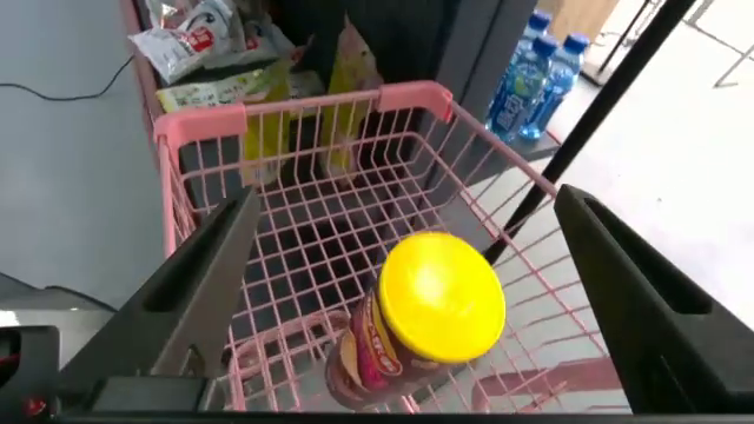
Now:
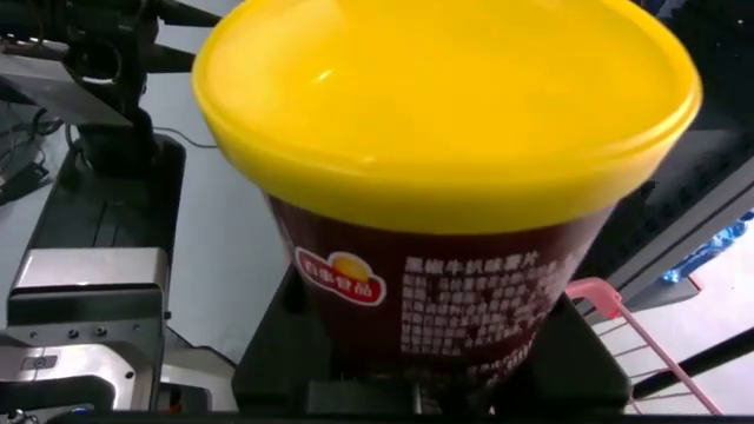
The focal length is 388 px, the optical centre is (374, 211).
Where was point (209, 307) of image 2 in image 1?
[76, 266]
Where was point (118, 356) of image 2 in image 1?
out of view
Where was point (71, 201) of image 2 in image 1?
out of view
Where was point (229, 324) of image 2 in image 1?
[102, 278]
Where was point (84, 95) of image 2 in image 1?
out of view
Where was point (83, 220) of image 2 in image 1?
out of view
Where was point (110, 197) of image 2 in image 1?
out of view
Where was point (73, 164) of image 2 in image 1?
out of view
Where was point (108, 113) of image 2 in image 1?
out of view
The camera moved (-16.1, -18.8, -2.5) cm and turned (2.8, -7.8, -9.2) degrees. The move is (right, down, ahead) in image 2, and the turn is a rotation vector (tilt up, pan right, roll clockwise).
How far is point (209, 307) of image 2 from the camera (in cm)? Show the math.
Same point in image 1: (76, 266)
Lens distortion: small
Without the rotation = (76, 266) rotated by (-2.8, 7.8, 9.2) degrees = (145, 239)
Disparity in y = 239 − 307 = -68 px
Pixels from centre = 239 − 211 = 28 px
Depth = (focal length × move down − pixels from centre × move ahead) / disparity = (388 × (-18.8) − 28 × (-2.5)) / (-68) = (-7294.4 − (-70)) / (-68) = -7224.4 / (-68) = 106.2 cm
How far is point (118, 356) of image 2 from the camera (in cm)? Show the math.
Same point in image 1: out of view, so can't triangulate
Estimated depth ≈ 34.7 cm
